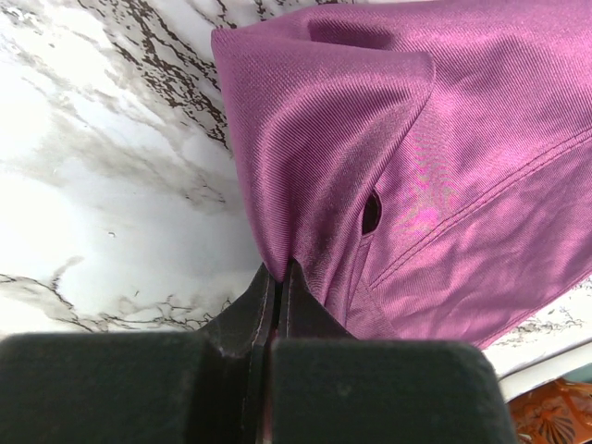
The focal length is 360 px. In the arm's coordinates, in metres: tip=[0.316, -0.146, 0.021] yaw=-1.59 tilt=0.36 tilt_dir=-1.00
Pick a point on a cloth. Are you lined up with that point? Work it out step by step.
Cloth: pixel (440, 111)
Spot straight below the gripper: (278, 261)
Error right in the image ≈ 0.063 m
Error up in the image ≈ 0.058 m
Image right, in the arm's axes = (cos(yaw), sin(yaw)) = (cos(-1.59), sin(-1.59)) = (-0.019, -1.000)
Image up, in the arm's axes = (-sin(yaw), cos(yaw)) = (1.000, -0.019)
Move = error right × image right + error up × image up = 0.063 × (-0.019, -1.000) + 0.058 × (1.000, -0.019) = (0.057, -0.064) m
New position = tip + move = (0.316, -0.146) + (0.057, -0.064) = (0.373, -0.210) m
Length of the move = √(0.057² + (-0.064)²) = 0.086 m
Lined up (within 0.02 m)? 0.086 ≥ 0.02, so no
